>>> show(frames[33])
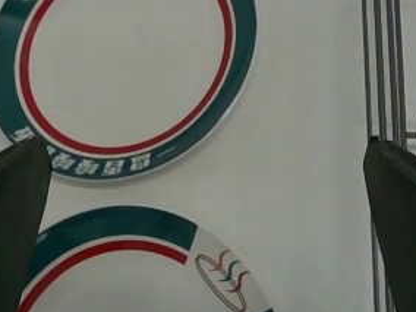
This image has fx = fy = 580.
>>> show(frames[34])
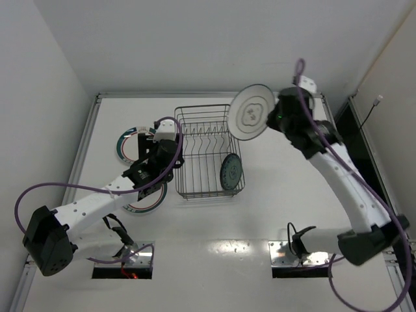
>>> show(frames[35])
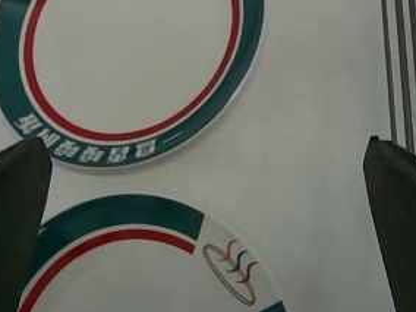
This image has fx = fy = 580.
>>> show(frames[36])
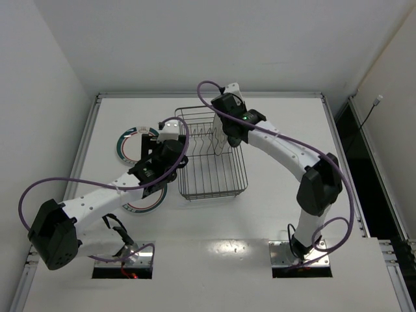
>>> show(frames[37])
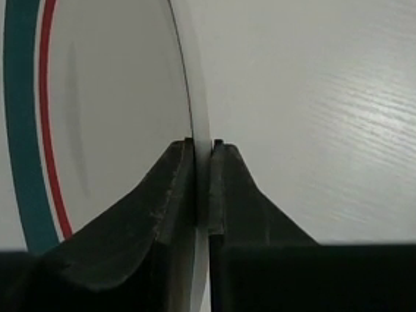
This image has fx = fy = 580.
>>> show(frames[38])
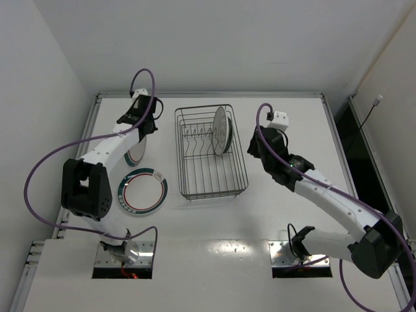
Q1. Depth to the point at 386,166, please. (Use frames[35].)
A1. about 5.1 inches

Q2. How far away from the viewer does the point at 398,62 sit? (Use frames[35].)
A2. about 13.1 inches

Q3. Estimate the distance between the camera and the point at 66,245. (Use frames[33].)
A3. about 14.7 inches

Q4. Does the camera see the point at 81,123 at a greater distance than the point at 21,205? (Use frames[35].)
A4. yep

